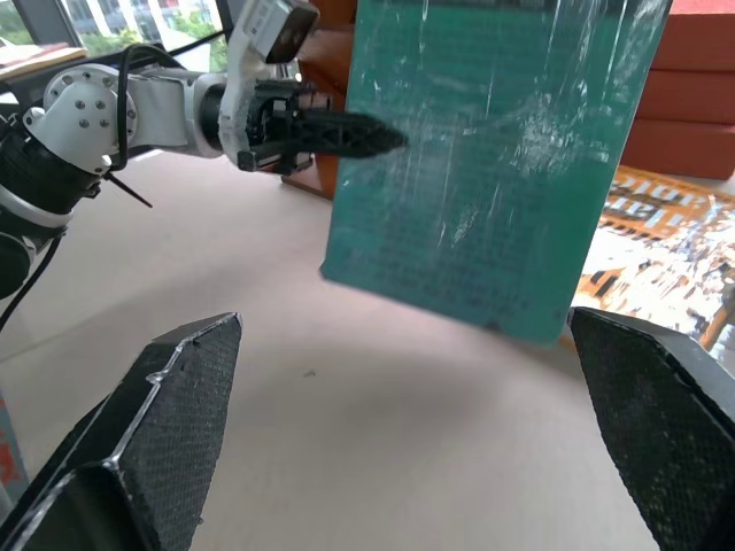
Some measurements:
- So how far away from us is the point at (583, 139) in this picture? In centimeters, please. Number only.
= 22.5
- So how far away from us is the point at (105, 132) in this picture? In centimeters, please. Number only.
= 30.4
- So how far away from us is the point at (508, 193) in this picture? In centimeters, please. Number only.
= 24.9
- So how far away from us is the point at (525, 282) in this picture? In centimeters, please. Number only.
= 25.5
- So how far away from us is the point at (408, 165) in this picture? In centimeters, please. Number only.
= 27.1
